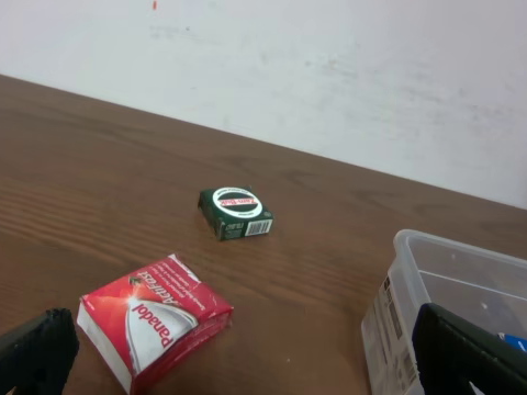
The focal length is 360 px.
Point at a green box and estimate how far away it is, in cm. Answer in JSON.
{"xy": [237, 214], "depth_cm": 37.5}
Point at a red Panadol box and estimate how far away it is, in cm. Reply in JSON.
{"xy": [154, 313], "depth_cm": 24.1}
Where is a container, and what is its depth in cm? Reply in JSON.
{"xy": [513, 295], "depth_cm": 29.7}
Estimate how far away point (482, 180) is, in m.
0.611
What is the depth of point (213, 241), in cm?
37.4
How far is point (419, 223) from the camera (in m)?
0.503
